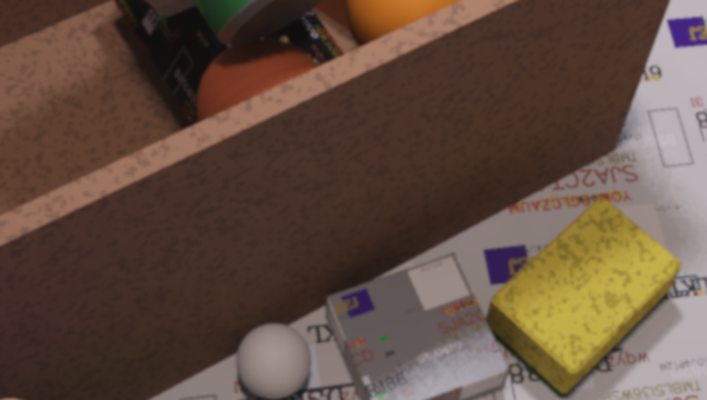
**Question:** How much distance lies between the sponge @ <580, 296> and the box @ <416, 343>, point to point?
1) 0.093 m
2) 0.165 m
**Answer:** 1)

**Question:** Looking at this photo, what's the depth of the point at <8, 79>?
1) 0.836 m
2) 0.208 m
3) 0.417 m
**Answer:** 1)

**Question:** the depth at the point at <281, 50>?
1) 0.667 m
2) 1.868 m
3) 0.940 m
4) 1.325 m
**Answer:** 1)

**Question:** Give me the range from the camera to the box @ <416, 343>.
1) 3.394 m
2) 0.730 m
3) 1.574 m
**Answer:** 2)

**Question:** Is the sponge @ <580, 296> less than 0.3 m from the camera?
1) Yes
2) No
**Answer:** 2)

**Question:** Determine whether the point at <191, 136> is positioned farther from the camera than the point at <242, 344>.
1) Yes
2) No
**Answer:** 2)

**Question:** Depth to the point at <304, 103>, please.
1) 0.577 m
2) 0.314 m
**Answer:** 1)

